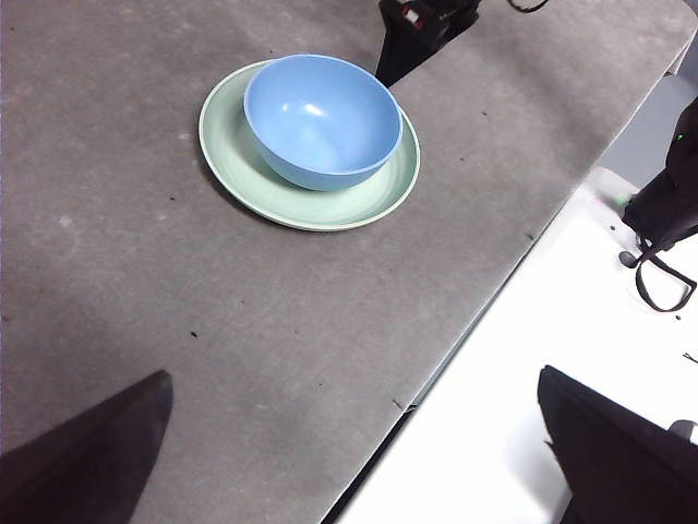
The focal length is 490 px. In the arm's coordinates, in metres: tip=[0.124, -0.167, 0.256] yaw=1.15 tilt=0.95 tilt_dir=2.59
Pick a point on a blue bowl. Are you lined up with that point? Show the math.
Blue bowl: at (325, 122)
Where the gripper would land, going straight down: (292, 508)
Offset right in the image: about 0.007 m
Offset up in the image: about 0.333 m
Image right, in the arm's axes = (cos(yaw), sin(yaw)) = (cos(1.15), sin(1.15)) = (0.408, 0.913)
Image up, in the arm's axes = (-sin(yaw), cos(yaw)) = (-0.913, 0.408)
Move = offset right * image right + offset up * image up = 0.007 * (0.408, 0.913) + 0.333 * (-0.913, 0.408) = (-0.301, 0.142) m
New position = tip + move = (0.124, -0.167) + (-0.301, 0.142) = (-0.177, -0.025) m
Length of the move = sqrt((-0.301)^2 + 0.142^2) = 0.333 m
Lined up (within 0.02 m)? 0.333 >= 0.02, so no
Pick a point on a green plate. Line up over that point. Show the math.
Green plate: at (233, 158)
Where the gripper would land, going straight down: (292, 508)
Offset right in the image: about -0.072 m
Offset up in the image: about 0.273 m
Image right, in the arm's axes = (cos(yaw), sin(yaw)) = (cos(1.15), sin(1.15)) = (0.408, 0.913)
Image up, in the arm's axes = (-sin(yaw), cos(yaw)) = (-0.913, 0.408)
Move = offset right * image right + offset up * image up = -0.072 * (0.408, 0.913) + 0.273 * (-0.913, 0.408) = (-0.279, 0.046) m
New position = tip + move = (0.124, -0.167) + (-0.279, 0.046) = (-0.155, -0.121) m
Length of the move = sqrt((-0.279)^2 + 0.046^2) = 0.283 m
Lined up before moving (within 0.02 m)? 0.283 >= 0.02, so no
